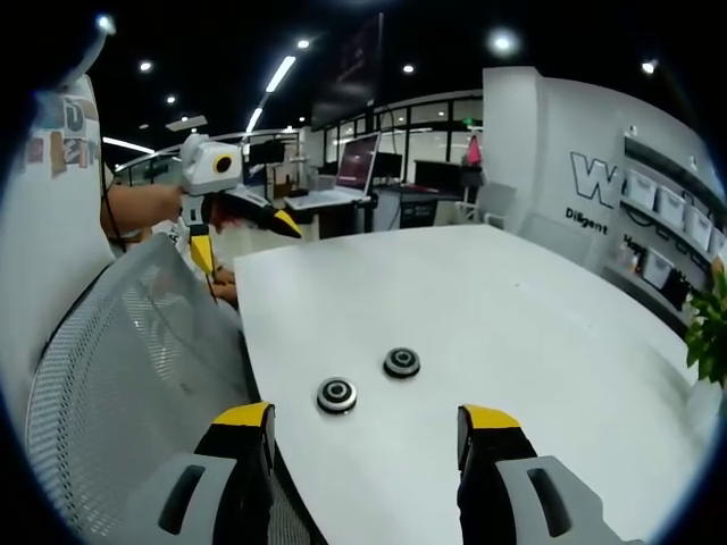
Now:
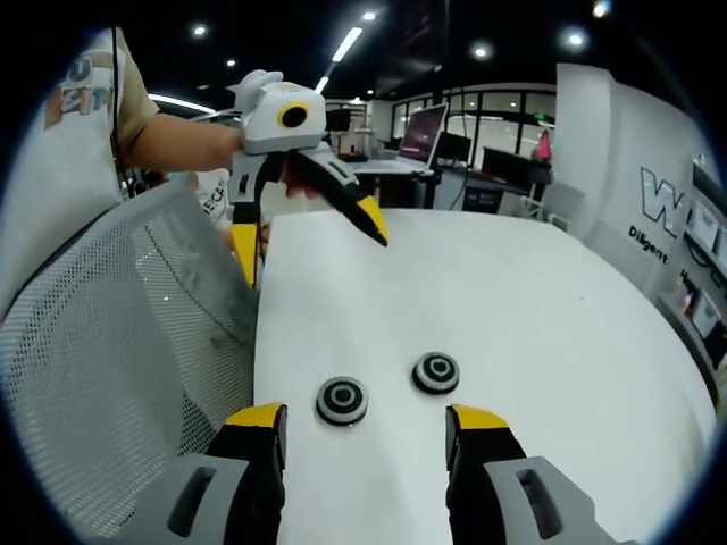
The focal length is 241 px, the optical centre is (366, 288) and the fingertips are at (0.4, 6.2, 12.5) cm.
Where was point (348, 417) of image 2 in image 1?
[343, 405]
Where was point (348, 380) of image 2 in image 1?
[339, 379]
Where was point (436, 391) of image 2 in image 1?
[404, 375]
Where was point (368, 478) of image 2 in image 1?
[362, 458]
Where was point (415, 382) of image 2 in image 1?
[386, 371]
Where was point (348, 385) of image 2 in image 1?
[339, 382]
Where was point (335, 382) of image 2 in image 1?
[329, 381]
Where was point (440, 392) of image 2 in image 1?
[407, 375]
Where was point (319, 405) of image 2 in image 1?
[320, 400]
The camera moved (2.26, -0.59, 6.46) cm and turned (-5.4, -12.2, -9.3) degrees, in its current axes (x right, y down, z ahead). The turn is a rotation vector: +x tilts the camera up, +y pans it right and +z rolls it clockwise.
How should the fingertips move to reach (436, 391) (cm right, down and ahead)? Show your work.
Match in image 1: (404, 375)
Lens distortion: too large to triangulate
Depth ≈ 19.4 cm
Right of the camera ≈ 6.3 cm
Down from the camera ≈ 9.1 cm
Offset = (right, down, depth) - fingertips = (6.3, 9.1, 19.4) - (0.4, 6.2, 12.5) = (5.9, 2.9, 6.9) cm
Would the fingertips close on that exact spot? no
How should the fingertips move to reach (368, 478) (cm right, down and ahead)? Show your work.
Match in image 1: (362, 458)
Lens distortion: too large to triangulate
Depth ≈ 13.8 cm
Right of the camera ≈ 0.2 cm
Down from the camera ≈ 14.1 cm
Offset = (right, down, depth) - fingertips = (0.2, 14.1, 13.8) - (0.4, 6.2, 12.5) = (-0.2, 7.9, 1.3) cm
Would the fingertips close on that exact spot? no
